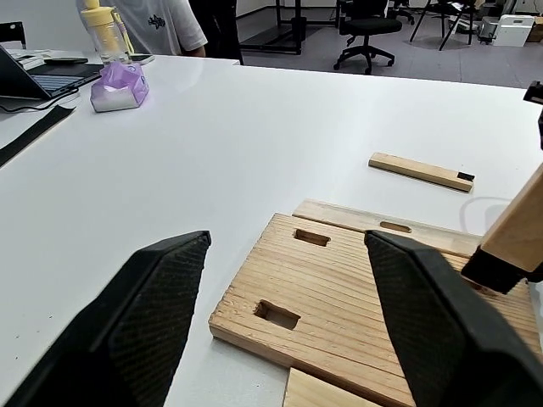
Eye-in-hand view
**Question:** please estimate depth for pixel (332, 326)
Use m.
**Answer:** 0.200 m

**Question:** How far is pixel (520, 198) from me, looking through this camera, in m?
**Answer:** 0.170 m

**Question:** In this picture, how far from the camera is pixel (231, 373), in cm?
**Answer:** 20.4 cm

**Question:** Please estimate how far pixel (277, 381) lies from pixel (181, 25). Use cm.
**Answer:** 113.0 cm

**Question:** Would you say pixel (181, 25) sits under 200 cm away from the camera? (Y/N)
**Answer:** Y

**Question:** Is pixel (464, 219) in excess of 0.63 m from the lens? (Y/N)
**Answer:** N

